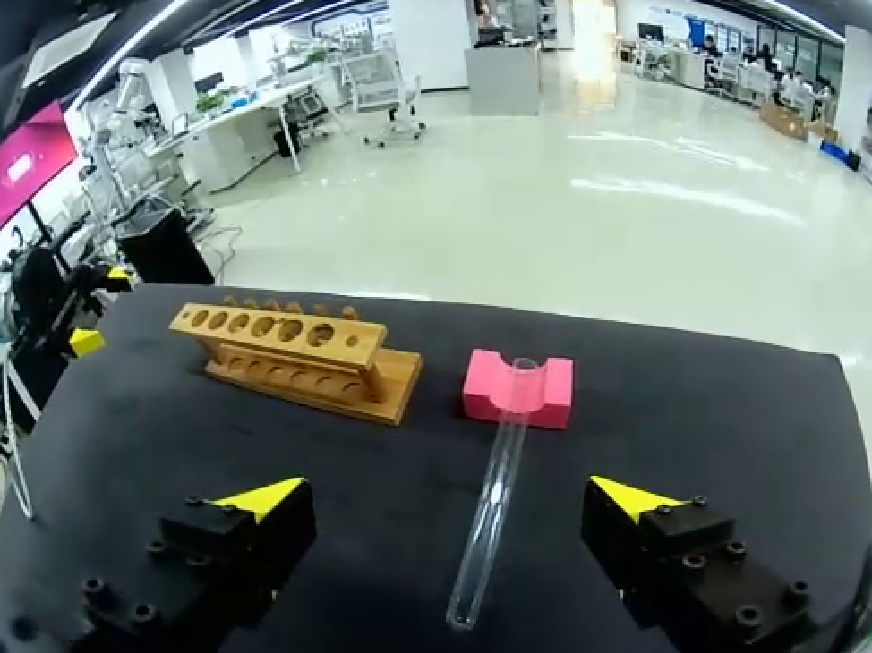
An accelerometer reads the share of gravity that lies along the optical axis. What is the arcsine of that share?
46 degrees
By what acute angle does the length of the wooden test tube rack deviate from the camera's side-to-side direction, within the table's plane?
16 degrees
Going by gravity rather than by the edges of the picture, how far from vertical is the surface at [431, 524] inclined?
90 degrees
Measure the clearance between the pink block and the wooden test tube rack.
4.8 cm
